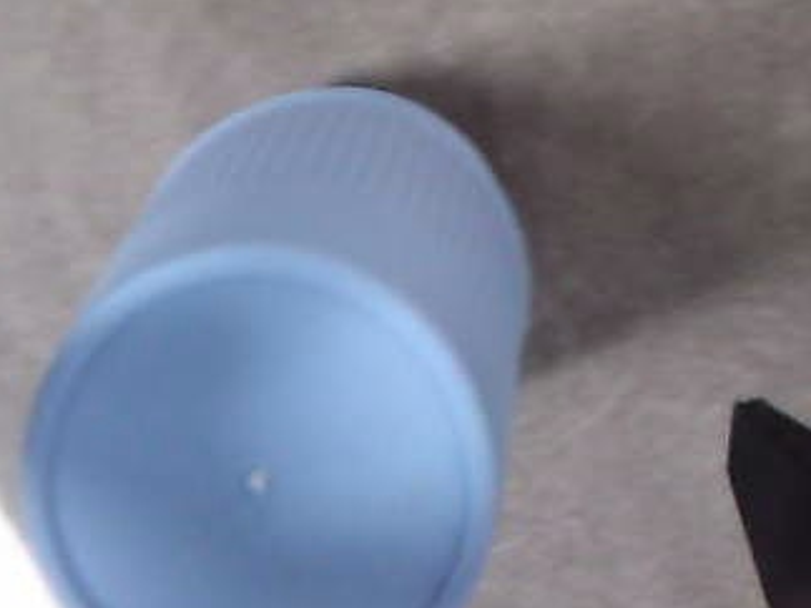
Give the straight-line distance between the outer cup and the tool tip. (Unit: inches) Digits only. 0.5
